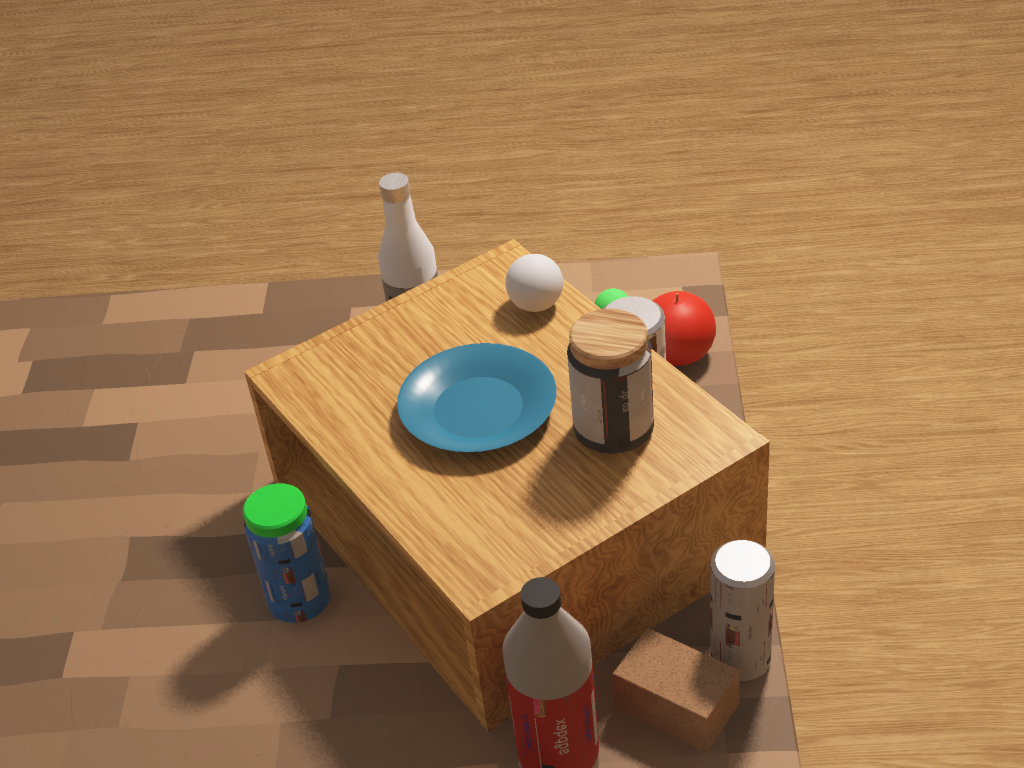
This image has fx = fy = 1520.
The depth of the box at (676, 689) is 4.2 feet.
The distance between the lens and the bottle at (551, 683) is 3.8 feet.
Looking through the camera, the jar at (611, 380) is about 4.2 feet away.
The estimated distance from the jar at (611, 380) to the can at (742, 607) is 0.7 feet.
